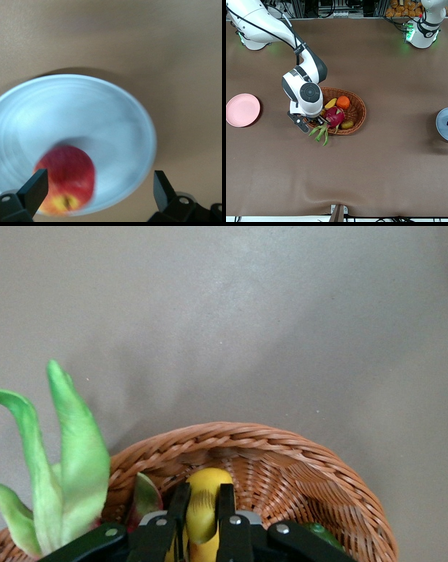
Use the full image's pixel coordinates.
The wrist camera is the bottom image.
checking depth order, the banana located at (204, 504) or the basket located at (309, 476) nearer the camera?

the banana

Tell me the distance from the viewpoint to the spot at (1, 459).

21.6 cm

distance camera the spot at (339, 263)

24.0 cm

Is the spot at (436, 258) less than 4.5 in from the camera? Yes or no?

no

